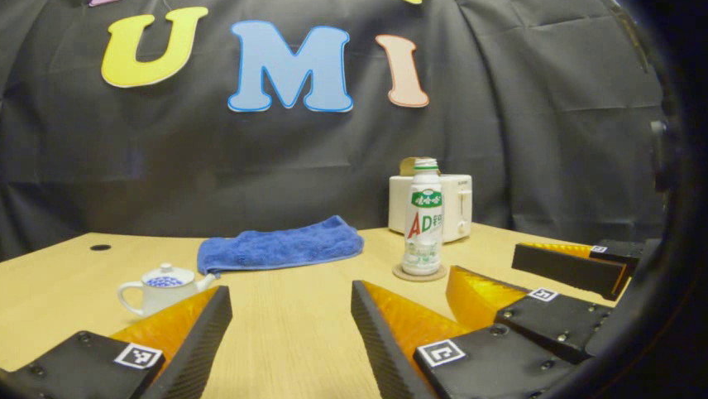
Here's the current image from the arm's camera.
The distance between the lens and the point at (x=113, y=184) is 52 centimetres.
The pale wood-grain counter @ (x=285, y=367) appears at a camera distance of 21 centimetres.
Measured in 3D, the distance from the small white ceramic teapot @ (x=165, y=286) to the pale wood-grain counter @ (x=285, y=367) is 16 centimetres.
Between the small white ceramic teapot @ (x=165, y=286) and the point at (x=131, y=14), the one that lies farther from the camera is the point at (x=131, y=14).
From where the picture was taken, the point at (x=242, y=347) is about 23 centimetres away.
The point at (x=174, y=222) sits 61 centimetres from the camera.
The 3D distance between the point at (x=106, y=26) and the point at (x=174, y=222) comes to 81 centimetres.
